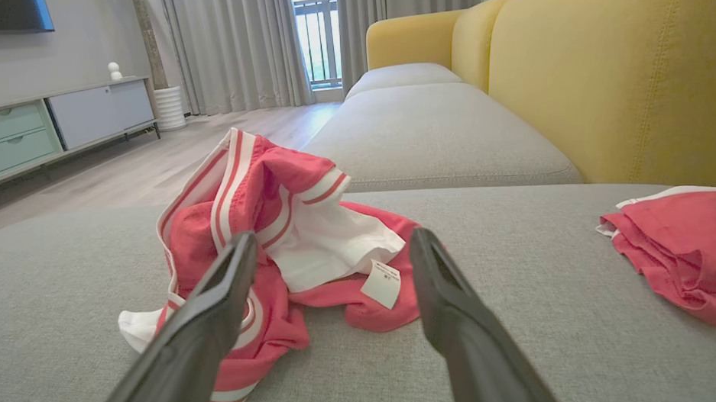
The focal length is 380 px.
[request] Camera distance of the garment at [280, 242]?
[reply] Somewhere near 0.27 m.
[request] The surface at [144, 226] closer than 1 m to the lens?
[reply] yes
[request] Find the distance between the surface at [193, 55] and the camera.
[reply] About 3.79 m.
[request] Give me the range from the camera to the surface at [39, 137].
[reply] 1.96 m from the camera.
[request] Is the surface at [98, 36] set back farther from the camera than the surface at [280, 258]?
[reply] yes
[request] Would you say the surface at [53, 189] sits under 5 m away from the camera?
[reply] yes
